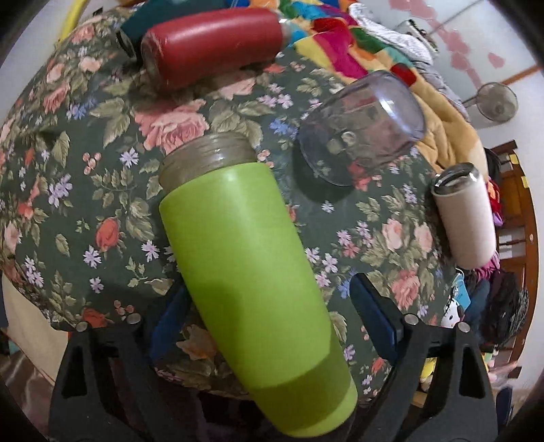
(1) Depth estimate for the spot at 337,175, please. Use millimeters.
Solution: About 156 mm
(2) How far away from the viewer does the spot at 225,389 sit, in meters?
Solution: About 0.116 m
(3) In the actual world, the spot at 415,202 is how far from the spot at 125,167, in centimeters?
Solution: About 29.0 cm
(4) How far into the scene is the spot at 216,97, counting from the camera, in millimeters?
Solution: About 144 mm
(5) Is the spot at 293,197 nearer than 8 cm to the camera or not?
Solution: No
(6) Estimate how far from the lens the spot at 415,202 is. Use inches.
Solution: About 8.2 in
